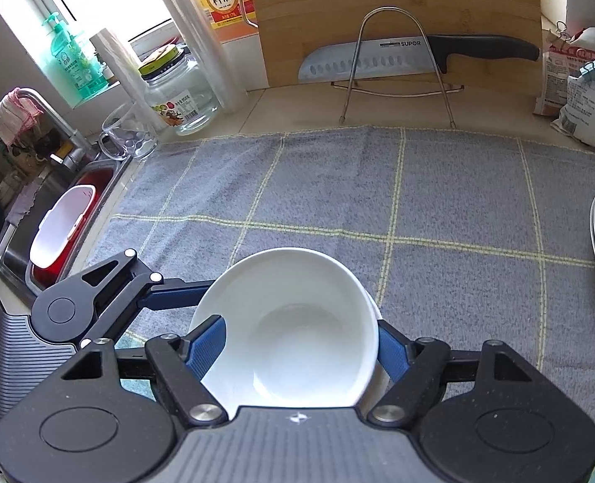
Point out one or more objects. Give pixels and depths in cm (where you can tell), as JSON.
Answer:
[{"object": "white bowl", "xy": [292, 332], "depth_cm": 16.0}, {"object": "glass jar", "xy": [180, 90]}, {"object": "grey checked cloth", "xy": [392, 199], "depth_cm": 30.3}, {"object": "sink", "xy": [25, 237]}, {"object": "knife", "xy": [413, 55], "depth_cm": 28.9}]

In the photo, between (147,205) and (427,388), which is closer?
(427,388)

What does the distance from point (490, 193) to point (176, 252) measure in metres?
0.357

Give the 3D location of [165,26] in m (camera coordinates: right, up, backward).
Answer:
(-0.296, 0.487, -0.526)

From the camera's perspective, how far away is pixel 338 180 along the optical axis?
0.334 m

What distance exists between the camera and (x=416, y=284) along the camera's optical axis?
0.249 m

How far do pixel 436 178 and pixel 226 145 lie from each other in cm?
28.9

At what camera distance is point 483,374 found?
67 mm

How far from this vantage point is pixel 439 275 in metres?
0.247

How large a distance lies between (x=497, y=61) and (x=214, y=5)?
41.8 centimetres

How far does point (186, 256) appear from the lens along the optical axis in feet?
1.129

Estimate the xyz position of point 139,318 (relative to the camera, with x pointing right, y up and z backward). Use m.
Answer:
(-0.183, -0.088, -0.319)

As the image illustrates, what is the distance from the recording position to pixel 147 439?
4.5cm

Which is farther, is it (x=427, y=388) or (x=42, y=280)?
(x=42, y=280)

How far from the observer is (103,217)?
1.518 ft

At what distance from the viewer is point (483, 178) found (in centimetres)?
28.2

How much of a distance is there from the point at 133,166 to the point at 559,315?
659 mm
